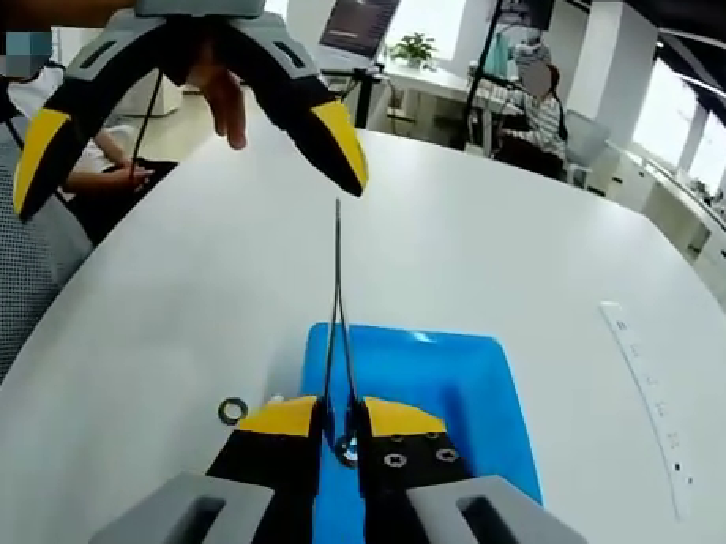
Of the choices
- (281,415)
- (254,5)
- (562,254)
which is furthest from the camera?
(562,254)

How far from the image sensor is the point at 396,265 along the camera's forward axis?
327mm

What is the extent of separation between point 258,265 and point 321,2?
426.9 centimetres

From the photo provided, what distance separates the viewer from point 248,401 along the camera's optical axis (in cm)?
19.2

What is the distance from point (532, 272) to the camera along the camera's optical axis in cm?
37.1

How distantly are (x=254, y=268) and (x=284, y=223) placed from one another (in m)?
0.08

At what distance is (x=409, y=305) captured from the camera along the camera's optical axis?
28.8 cm

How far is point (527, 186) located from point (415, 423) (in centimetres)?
64.6

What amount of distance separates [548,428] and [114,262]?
1.299ft

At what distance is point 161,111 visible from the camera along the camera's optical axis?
2.56 m

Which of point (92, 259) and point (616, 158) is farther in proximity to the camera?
point (616, 158)

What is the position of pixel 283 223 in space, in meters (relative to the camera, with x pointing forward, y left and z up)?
(0.343, 0.084, 0.051)

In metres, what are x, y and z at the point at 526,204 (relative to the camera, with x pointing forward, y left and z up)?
(0.532, -0.290, 0.115)

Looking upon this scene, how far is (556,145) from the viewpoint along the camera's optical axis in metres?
1.71

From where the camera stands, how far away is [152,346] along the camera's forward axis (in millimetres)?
199

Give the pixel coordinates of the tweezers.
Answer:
[340, 234]

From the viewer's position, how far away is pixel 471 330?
0.28 meters

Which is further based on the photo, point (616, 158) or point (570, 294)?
point (616, 158)
